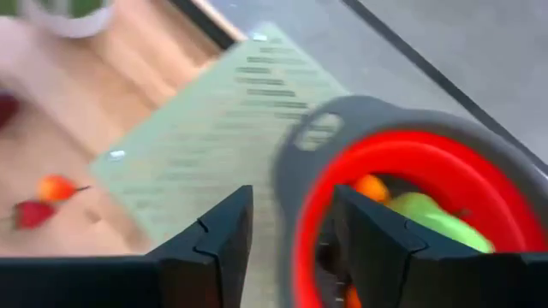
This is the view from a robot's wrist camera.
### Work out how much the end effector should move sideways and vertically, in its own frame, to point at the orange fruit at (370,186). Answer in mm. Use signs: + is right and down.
67, 48

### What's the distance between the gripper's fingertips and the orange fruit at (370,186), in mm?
131

